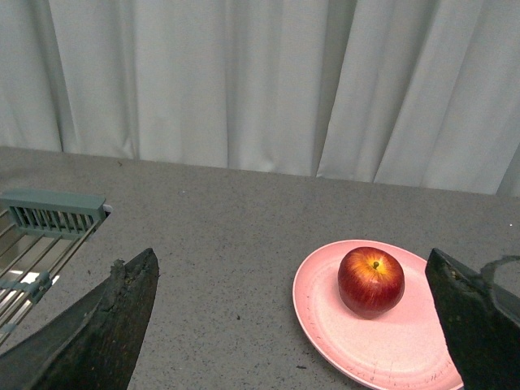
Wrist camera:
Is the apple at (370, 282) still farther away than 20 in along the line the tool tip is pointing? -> nope
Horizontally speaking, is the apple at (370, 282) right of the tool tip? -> yep
